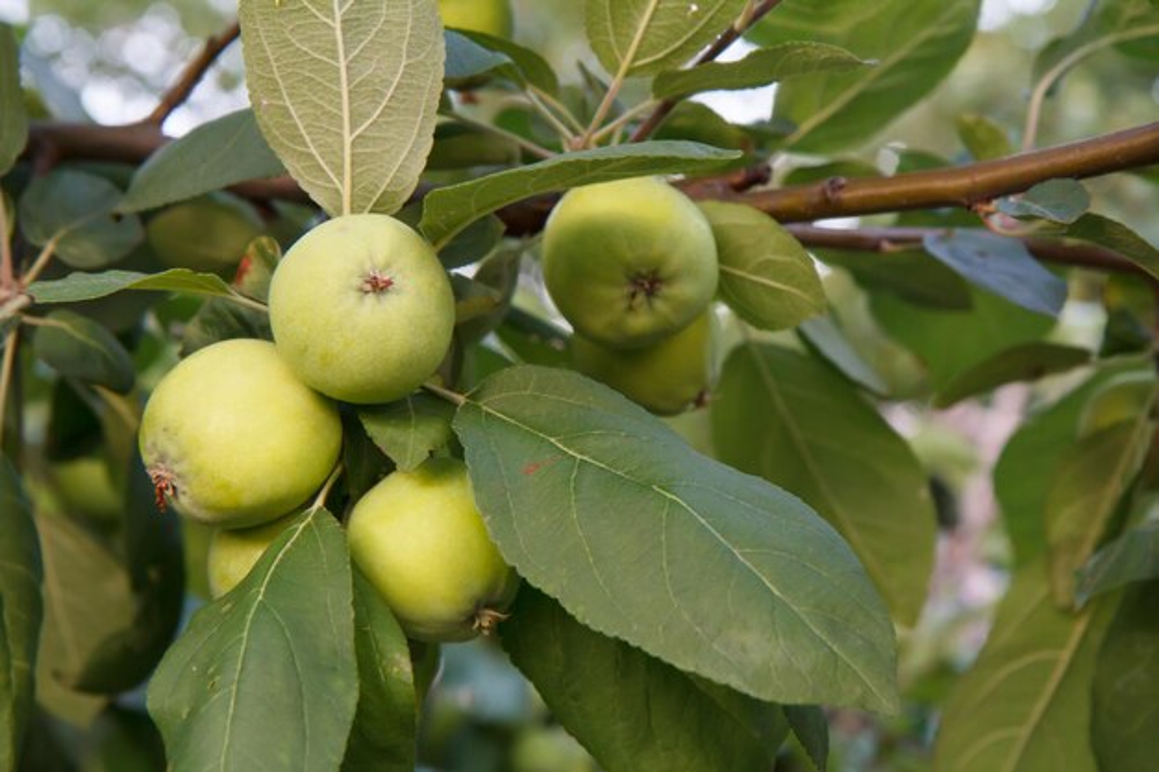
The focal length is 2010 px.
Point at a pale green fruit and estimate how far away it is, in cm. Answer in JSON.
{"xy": [237, 435], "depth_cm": 40.7}
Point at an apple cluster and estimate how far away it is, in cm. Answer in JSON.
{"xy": [291, 426], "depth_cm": 41.0}
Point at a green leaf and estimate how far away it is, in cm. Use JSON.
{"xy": [671, 545], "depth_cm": 39.0}
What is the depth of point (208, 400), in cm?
40.7
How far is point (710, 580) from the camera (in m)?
0.38
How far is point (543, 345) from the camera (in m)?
0.59
